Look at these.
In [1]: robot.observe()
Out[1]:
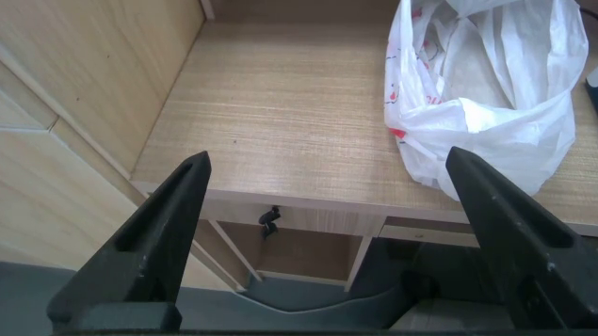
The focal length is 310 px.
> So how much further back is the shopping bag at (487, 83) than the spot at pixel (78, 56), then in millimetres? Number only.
129
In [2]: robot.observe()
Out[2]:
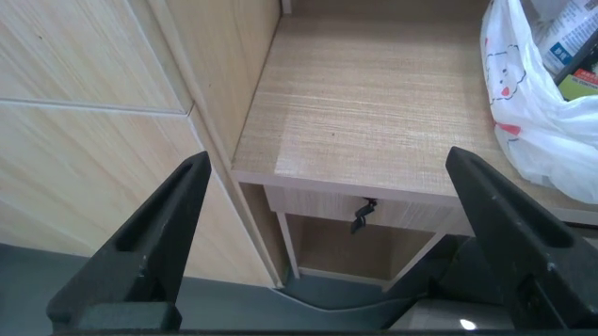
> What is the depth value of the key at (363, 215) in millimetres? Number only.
369
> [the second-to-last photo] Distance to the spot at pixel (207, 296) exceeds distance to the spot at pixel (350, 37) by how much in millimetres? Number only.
431
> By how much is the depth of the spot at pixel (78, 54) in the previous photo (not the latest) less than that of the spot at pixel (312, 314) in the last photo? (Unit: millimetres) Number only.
590
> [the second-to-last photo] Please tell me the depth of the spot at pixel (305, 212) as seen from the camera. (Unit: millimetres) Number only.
378
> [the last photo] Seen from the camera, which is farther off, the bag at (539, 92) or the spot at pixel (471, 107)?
spot at pixel (471, 107)
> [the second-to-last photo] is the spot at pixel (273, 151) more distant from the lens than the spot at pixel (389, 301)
No
